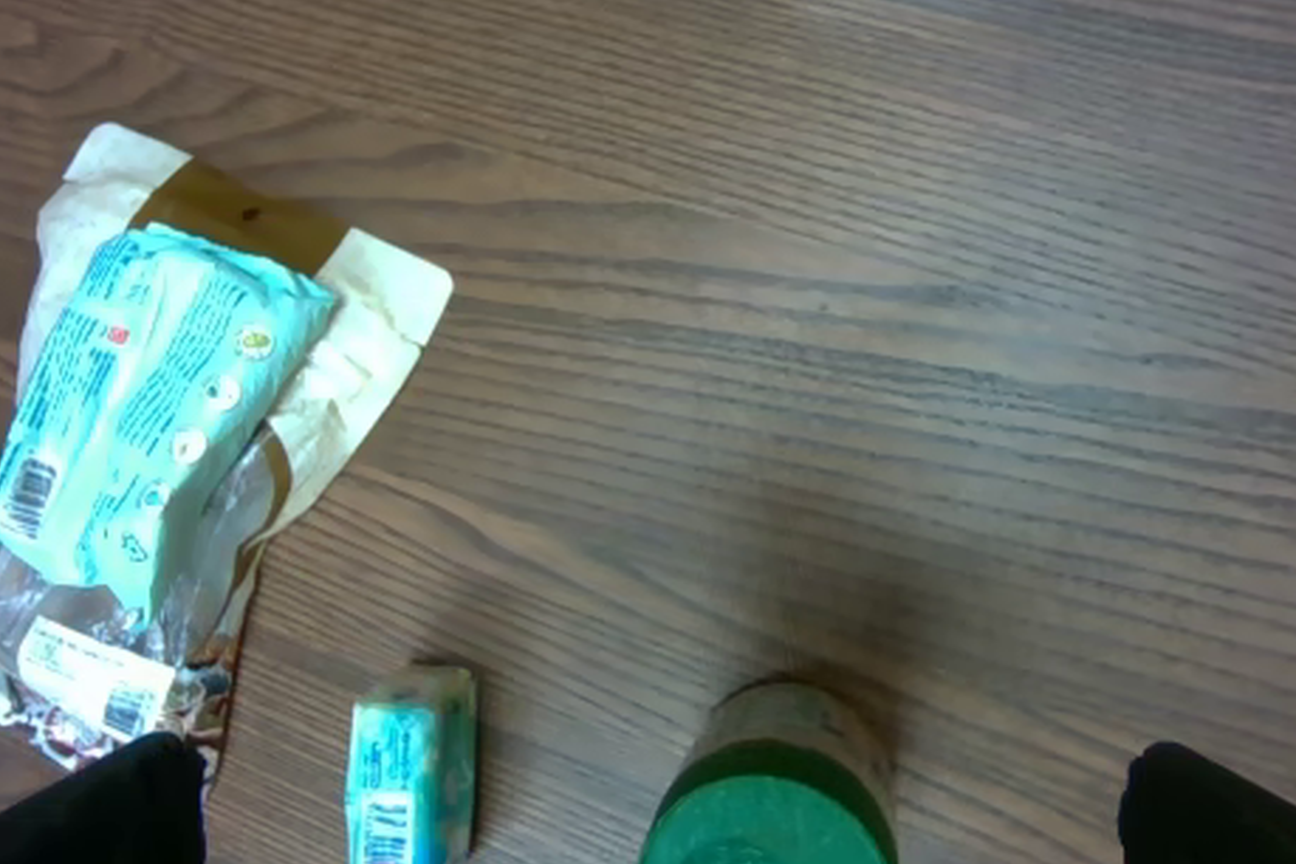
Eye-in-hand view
When the green packet near (408, 789) is spotted before the barcode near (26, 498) during a straight side-to-side glance across the photo, toward which side, left or right, is the glance moving?
(A) left (B) right
Answer:
(A)
From the viewpoint of someone looking back toward the camera, is the green packet near (408, 789) left of the barcode?
(A) no (B) yes
Answer:
(B)
